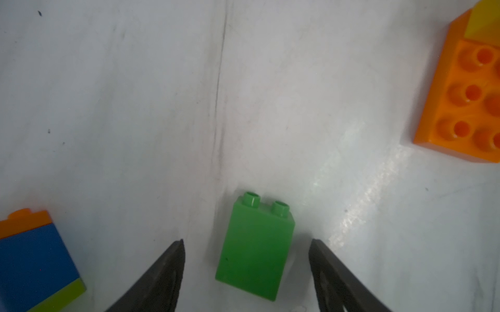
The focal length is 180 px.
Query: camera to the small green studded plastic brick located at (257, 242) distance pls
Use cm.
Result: 8.6
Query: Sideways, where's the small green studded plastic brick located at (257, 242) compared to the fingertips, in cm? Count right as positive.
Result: 0.5
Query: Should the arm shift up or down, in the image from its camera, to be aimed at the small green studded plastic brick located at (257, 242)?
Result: up
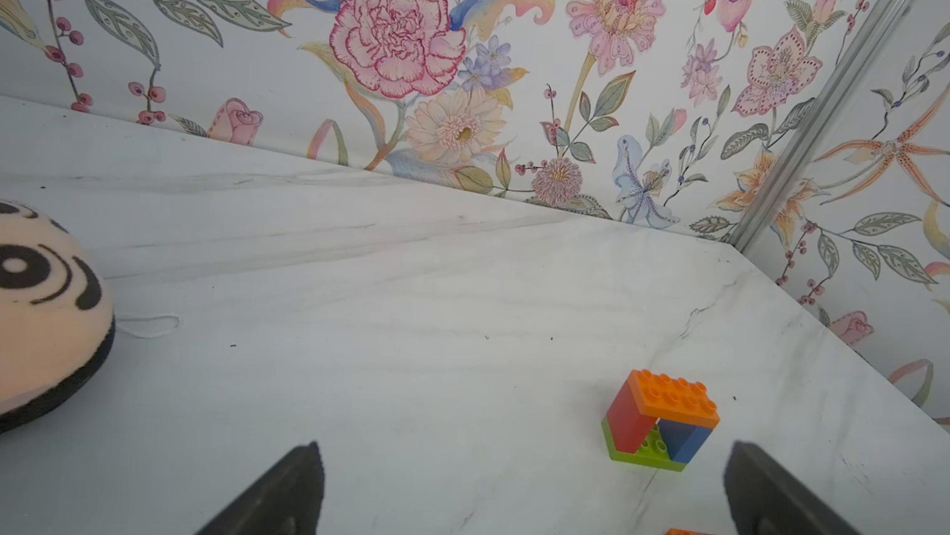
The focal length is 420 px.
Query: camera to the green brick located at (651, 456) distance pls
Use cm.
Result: 31.8
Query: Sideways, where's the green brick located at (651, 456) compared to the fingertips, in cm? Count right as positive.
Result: 9.4
